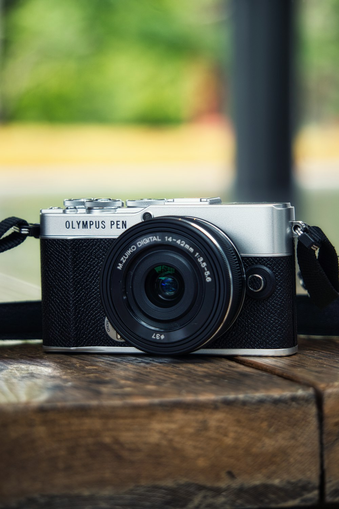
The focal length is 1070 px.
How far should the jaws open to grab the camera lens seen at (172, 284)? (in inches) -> Around 2.4 inches
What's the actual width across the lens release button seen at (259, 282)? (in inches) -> Around 0.5 inches
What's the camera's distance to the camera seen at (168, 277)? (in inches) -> Around 18.9 inches
